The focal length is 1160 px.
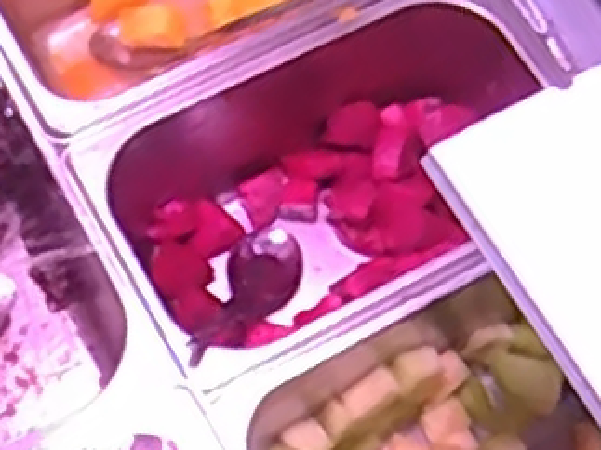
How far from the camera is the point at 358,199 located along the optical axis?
69.2 cm

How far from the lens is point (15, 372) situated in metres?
0.67

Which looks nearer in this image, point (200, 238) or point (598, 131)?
point (598, 131)

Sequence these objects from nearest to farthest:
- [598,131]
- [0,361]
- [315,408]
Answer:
[598,131] → [315,408] → [0,361]

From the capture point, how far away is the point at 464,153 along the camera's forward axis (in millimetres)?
433

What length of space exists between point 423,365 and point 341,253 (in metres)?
0.12

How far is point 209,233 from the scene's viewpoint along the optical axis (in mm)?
691

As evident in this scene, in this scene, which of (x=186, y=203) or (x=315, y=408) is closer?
(x=315, y=408)

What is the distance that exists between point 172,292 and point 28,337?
8.8 cm

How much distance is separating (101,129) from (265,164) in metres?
0.12

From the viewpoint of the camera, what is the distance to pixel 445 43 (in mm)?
699

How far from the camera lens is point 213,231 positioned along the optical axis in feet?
2.27

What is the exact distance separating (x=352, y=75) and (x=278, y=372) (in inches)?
8.22

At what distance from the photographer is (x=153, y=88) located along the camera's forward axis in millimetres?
637

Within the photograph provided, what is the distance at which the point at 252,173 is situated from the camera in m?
0.71

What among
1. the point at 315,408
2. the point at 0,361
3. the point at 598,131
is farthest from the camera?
the point at 0,361

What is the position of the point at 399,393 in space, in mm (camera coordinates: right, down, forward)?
(51, 88, 600)

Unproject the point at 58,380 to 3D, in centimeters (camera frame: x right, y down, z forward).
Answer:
(-14.2, 9.1, 67.4)

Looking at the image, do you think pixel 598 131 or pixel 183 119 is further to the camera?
pixel 183 119

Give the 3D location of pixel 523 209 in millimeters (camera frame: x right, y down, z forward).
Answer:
(82, -6, 428)

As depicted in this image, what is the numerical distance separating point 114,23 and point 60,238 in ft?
0.61

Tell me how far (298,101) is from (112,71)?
13.2 cm

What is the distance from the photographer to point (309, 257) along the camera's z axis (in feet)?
2.30
